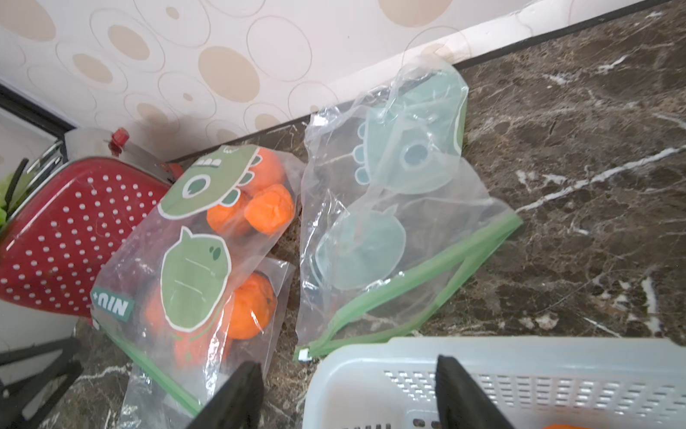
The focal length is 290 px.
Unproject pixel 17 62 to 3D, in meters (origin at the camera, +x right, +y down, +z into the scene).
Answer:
(-0.585, -0.254, 0.527)

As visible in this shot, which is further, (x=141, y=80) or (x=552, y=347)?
(x=141, y=80)

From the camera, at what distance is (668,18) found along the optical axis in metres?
0.30

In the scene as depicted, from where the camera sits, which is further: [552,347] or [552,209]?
[552,209]

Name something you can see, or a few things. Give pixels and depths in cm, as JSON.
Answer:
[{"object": "white basket", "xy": [383, 355], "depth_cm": 19.6}]

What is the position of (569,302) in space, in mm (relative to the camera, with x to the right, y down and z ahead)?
(192, 69, 241)

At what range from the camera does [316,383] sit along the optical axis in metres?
0.21

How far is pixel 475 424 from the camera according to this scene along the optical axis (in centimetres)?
6.7

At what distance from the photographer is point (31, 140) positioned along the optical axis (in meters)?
0.62

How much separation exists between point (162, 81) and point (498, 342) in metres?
0.64

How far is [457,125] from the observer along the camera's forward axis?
305 millimetres

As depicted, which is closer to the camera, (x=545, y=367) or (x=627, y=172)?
(x=545, y=367)

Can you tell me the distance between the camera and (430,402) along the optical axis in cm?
24.5

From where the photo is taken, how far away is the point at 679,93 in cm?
26.4

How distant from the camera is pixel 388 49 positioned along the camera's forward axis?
444 millimetres

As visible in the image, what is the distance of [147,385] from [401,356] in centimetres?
42.7

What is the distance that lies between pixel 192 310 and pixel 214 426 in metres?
0.30

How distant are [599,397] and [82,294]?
63.8 centimetres
